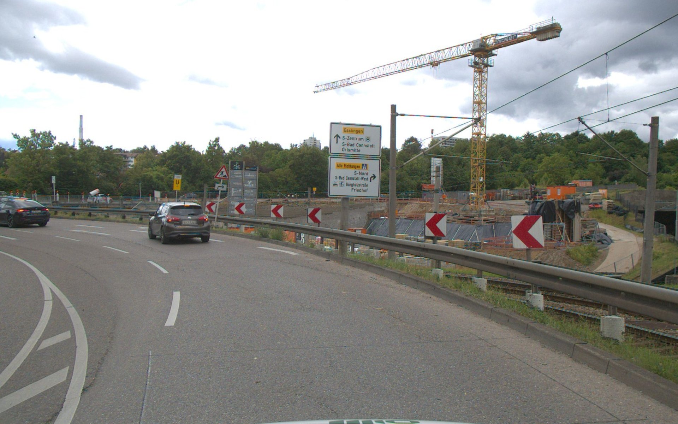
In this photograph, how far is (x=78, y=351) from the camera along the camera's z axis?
6304mm

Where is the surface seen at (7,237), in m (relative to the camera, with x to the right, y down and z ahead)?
(-15.13, 1.24, 25.62)

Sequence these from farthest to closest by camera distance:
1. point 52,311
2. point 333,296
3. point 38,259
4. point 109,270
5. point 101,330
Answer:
point 38,259 → point 109,270 → point 333,296 → point 52,311 → point 101,330

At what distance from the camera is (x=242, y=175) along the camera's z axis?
2845cm

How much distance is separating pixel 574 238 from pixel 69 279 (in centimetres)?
6489

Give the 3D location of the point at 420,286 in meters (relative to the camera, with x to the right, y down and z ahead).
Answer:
(1.44, 1.40, 10.80)

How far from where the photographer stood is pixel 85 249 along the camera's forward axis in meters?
20.1

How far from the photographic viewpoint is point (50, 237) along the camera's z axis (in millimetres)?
25748

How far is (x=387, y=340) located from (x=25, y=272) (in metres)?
10.8

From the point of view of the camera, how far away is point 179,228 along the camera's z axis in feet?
68.7

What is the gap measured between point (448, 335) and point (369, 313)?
1.68m

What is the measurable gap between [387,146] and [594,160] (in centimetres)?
746

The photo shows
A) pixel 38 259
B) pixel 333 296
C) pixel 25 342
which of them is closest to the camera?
pixel 25 342

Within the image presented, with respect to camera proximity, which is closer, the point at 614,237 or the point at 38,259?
the point at 38,259

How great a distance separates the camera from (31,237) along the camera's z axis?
25671mm

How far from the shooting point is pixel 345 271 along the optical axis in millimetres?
13588

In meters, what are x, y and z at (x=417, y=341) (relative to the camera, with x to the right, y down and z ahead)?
(0.83, 1.43, 6.44)

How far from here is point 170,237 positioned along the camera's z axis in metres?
21.2

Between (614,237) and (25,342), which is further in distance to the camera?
(614,237)

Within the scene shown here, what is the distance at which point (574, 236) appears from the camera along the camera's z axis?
67.9m

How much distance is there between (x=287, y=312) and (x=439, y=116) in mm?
12565

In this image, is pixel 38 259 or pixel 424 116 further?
pixel 424 116

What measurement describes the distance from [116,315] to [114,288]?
2766mm
